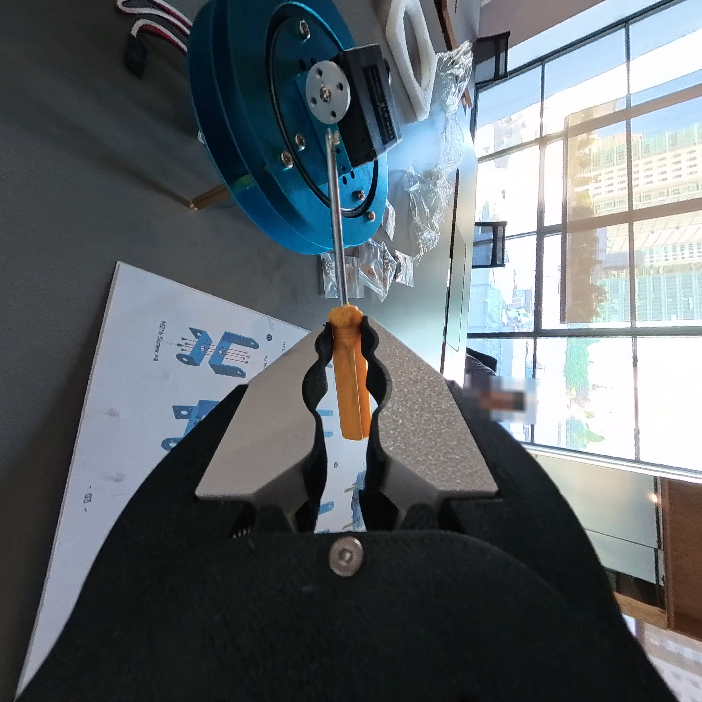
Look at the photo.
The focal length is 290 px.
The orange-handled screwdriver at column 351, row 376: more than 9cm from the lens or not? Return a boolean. True
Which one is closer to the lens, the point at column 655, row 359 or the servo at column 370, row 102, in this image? The servo at column 370, row 102
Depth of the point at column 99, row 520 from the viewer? 5.0in
